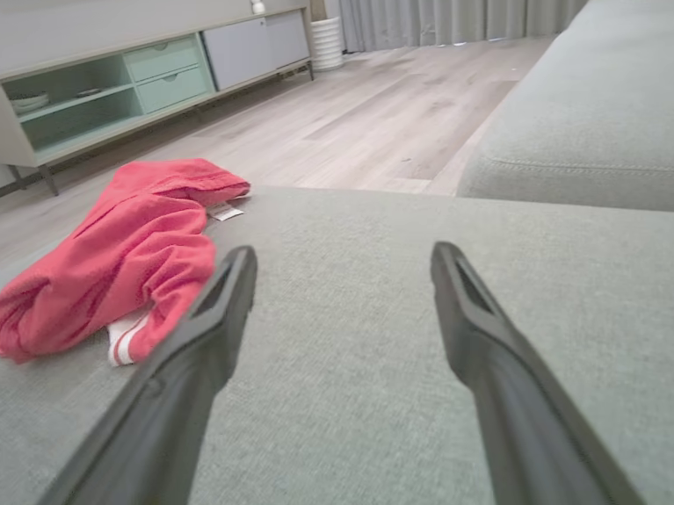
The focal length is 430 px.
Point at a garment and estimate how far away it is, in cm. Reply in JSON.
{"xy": [129, 266], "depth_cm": 27.7}
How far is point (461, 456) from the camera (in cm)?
17.2
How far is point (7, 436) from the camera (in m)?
0.234
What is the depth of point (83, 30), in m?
2.058
